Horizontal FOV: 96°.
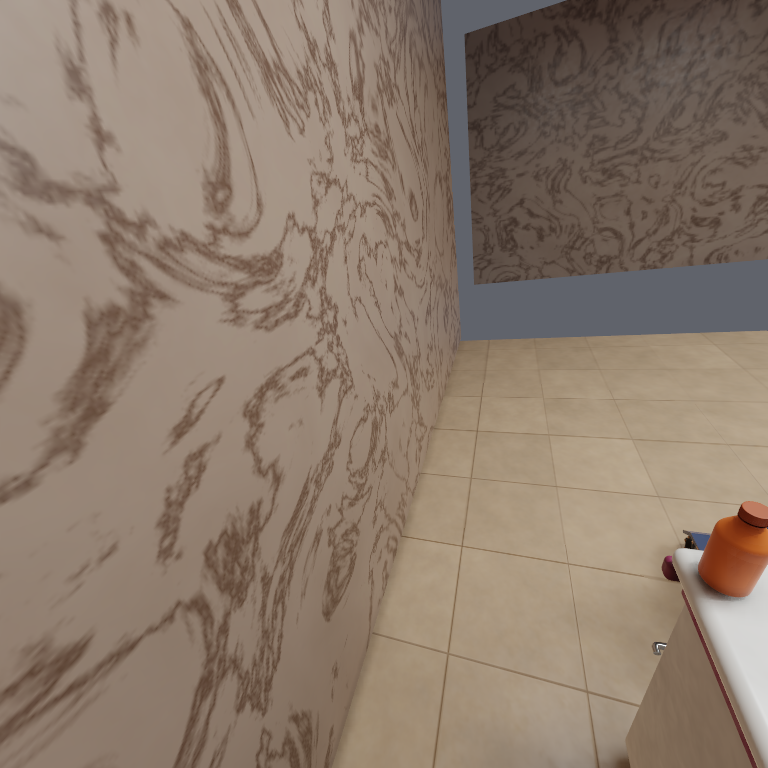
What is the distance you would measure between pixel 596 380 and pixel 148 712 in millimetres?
2987

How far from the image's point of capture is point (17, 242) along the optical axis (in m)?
0.373

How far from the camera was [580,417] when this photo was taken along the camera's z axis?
2.316 metres

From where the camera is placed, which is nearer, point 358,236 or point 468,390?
point 358,236

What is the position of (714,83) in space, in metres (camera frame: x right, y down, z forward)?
(3.709, -3.372, 3.861)

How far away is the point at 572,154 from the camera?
4527 mm

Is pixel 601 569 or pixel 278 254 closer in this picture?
pixel 278 254

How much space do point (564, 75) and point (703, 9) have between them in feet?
4.316

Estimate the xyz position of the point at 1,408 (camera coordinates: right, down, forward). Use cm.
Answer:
(-40.2, 2.6, 36.2)

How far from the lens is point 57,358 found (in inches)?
16.00

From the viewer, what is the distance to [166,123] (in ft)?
1.748

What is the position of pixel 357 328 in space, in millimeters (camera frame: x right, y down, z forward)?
(-93, -195, 1211)

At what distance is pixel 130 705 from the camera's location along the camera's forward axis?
0.489 meters

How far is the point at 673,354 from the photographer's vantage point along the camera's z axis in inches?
110.94

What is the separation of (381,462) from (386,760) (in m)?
0.914

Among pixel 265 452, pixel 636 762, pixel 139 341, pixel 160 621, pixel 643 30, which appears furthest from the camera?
pixel 643 30

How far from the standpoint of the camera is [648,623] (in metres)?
1.249

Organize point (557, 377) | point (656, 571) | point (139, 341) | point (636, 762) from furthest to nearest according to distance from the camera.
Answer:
point (557, 377), point (656, 571), point (636, 762), point (139, 341)

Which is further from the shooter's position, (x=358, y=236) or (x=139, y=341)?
(x=358, y=236)

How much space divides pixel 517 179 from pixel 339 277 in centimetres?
496.4

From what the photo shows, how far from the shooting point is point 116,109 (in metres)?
0.465

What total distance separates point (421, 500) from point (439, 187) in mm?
2244

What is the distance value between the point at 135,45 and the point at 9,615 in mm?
740
